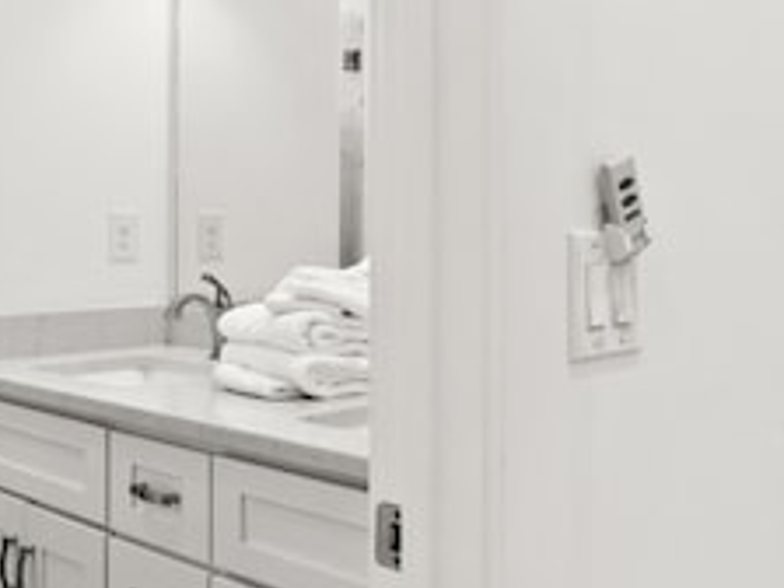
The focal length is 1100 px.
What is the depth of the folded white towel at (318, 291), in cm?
194.4
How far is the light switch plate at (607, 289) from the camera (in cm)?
103.5
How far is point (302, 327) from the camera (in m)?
1.912
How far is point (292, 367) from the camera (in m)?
1.847
